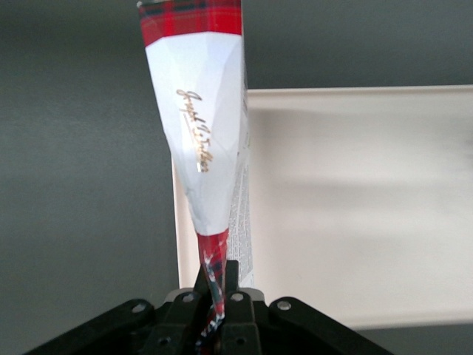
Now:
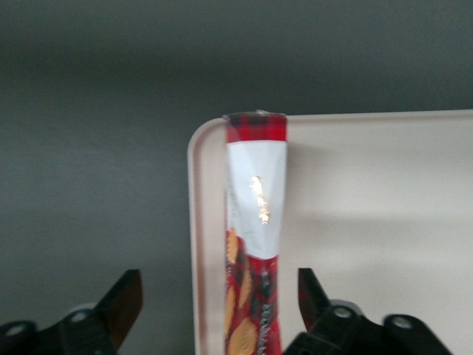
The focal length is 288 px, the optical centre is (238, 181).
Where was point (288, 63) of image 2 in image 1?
[269, 32]
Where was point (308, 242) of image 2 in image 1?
[286, 207]
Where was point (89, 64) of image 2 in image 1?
[66, 31]
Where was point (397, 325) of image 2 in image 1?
on the gripper
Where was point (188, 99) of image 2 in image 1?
hidden
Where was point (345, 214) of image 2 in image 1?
[321, 180]
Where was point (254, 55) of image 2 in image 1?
hidden
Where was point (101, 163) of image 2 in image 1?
[85, 133]
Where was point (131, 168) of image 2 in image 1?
[116, 138]
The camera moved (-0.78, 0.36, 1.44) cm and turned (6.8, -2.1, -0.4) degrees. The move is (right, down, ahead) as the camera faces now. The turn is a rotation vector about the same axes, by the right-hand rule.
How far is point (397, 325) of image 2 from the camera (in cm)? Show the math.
Same point in image 1: it moves with the camera, so can't triangulate
Depth ≈ 9.6 cm
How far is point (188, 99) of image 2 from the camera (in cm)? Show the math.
Same point in image 1: hidden, so can't triangulate
Depth ≈ 29.1 cm
